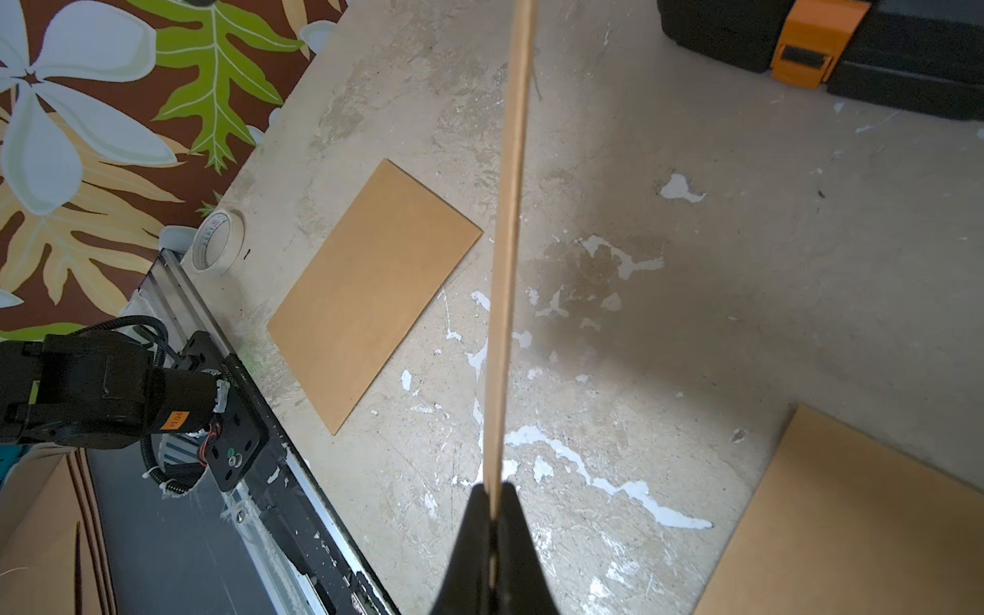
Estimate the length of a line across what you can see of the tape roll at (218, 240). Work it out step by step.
Actual size ≈ 9.9 cm
Opposite edges: (203, 273), (233, 212)
Apparent size = √((233 − 203)² + (273 − 212)²) = 68 px
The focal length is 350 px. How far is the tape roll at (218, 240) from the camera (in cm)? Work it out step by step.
Distance from the camera = focal length × actual size / apparent size = 350 × 9.9 / 68 = 51.0 cm
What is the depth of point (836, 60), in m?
0.222
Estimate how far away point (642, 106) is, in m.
0.303
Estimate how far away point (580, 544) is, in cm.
23.7
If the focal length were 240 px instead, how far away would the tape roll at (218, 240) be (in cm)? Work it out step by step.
Distance from the camera = focal length × actual size / apparent size = 240 × 9.9 / 68 = 34.9 cm
